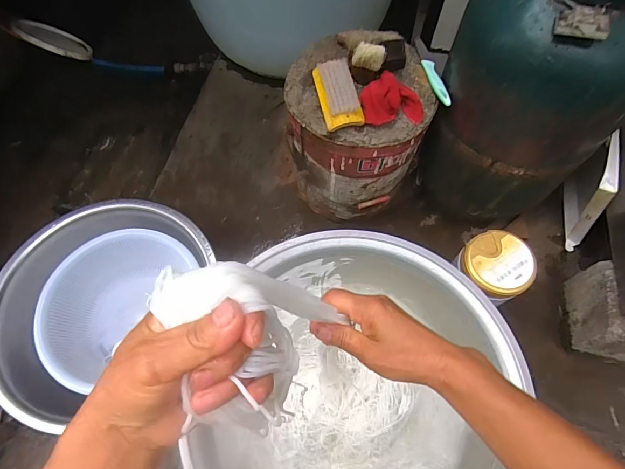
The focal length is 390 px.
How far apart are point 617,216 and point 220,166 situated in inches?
32.16

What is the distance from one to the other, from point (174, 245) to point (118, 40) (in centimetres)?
115.9

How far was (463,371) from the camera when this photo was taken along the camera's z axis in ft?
1.00

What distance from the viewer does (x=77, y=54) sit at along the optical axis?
1342 millimetres

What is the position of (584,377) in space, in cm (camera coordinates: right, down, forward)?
(51.7, 27.3, 75.4)

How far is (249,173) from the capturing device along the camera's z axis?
37.93 inches

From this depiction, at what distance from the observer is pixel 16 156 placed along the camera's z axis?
4.258ft

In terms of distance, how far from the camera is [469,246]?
0.72 m

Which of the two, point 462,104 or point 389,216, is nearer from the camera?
point 462,104

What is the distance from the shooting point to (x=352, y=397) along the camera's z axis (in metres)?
0.66

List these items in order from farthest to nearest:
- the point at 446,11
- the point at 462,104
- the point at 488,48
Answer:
1. the point at 446,11
2. the point at 462,104
3. the point at 488,48

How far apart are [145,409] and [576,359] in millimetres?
835

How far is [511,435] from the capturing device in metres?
0.27

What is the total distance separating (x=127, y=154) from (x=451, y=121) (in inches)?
35.30

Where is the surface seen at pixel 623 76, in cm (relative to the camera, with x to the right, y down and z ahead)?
(37.1, -18.8, 48.2)

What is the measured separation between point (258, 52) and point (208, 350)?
96.1 centimetres

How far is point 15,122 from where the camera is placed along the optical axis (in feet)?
4.25

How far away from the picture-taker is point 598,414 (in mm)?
734

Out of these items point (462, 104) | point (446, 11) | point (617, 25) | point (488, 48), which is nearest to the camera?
point (617, 25)

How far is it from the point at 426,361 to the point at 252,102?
0.87 meters

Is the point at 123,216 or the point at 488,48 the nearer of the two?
the point at 488,48

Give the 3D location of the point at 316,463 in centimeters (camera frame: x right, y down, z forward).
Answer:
(0.5, 37.1, 62.0)

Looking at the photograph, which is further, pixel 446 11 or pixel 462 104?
pixel 446 11
